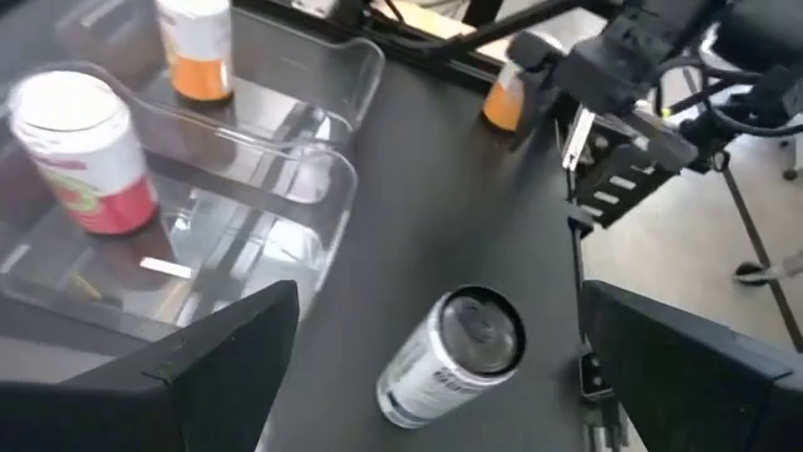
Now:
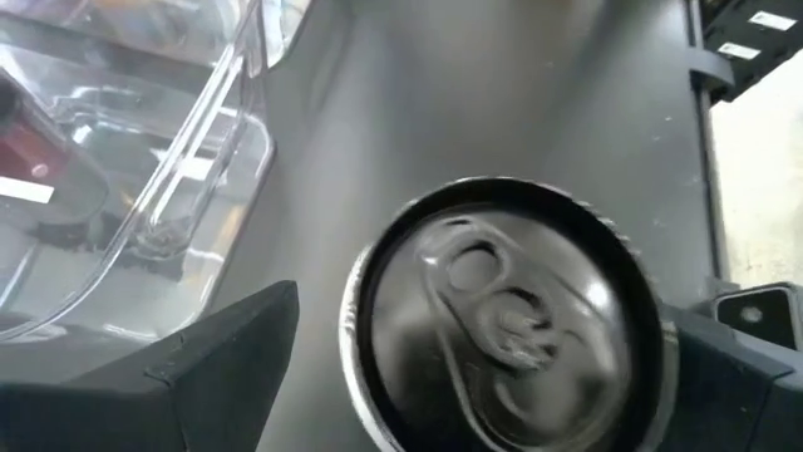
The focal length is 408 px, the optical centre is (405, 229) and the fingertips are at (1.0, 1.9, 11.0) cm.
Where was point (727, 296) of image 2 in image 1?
[584, 353]
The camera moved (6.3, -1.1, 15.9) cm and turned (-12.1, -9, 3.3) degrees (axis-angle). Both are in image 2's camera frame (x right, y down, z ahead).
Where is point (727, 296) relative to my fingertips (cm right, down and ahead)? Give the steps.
Same point in image 1: (584, 353)
Lens distortion: small
Corrected for the turn = (584, 353) rotated by (12.1, 9, -3.3) degrees = (663, 257)
Parallax in x = 663 - 727 = -64 px
Pixels from centre = 663 - 405 = 258 px
Depth = (focal length * move right - pixels from centre * move ahead) / parallax = (408 * 6.3 - 258 * 15.9) / (-64) = (2570.4 - 4102.2) / (-64) = -1531.8 / (-64) = 23.9 cm
Right of the camera ≈ 19.1 cm
Down from the camera ≈ 4.0 cm
Offset = (right, down, depth) - fingertips = (19.1, 4.0, 23.9) - (1.0, 1.9, 11.0) = (18.1, 2.1, 12.9) cm
Between the fingers? no
